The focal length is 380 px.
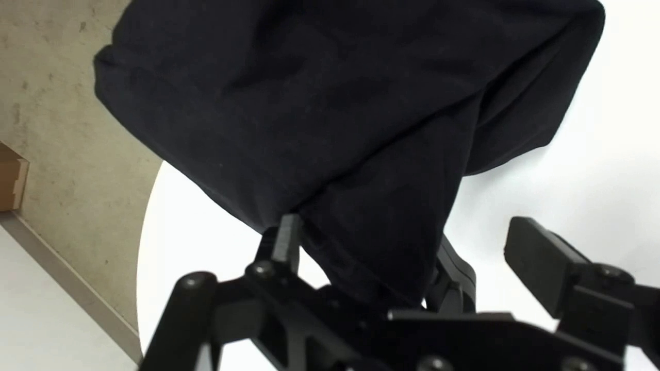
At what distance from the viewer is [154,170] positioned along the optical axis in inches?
57.97

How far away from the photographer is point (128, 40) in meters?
0.181

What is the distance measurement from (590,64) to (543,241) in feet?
0.971

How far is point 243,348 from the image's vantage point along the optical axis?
543 millimetres

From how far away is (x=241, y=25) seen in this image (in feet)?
0.525

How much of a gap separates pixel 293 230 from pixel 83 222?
6.033 ft

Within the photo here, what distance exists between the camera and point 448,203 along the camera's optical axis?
174 mm

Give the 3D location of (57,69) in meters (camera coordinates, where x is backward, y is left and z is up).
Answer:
(-1.618, 1.166, 0.502)

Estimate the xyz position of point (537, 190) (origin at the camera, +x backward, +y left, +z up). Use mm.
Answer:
(-372, -203, -4)

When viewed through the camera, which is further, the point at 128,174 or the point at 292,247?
the point at 128,174

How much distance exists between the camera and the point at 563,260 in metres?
0.127

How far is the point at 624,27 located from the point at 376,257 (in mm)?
347

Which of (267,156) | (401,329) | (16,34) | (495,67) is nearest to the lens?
(401,329)

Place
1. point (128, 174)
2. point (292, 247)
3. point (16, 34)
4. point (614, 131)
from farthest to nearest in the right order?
point (16, 34)
point (128, 174)
point (614, 131)
point (292, 247)

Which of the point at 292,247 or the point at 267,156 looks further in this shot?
the point at 267,156

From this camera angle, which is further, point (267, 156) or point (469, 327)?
point (267, 156)

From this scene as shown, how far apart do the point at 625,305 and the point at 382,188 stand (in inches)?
3.44

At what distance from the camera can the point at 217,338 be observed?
10.9 centimetres

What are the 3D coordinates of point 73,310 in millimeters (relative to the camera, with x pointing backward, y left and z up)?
(-1534, 1042, -503)

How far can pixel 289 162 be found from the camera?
157mm

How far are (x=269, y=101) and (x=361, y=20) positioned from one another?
0.183 feet

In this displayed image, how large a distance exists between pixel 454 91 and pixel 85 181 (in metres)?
1.814

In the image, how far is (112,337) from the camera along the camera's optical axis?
1.536 metres
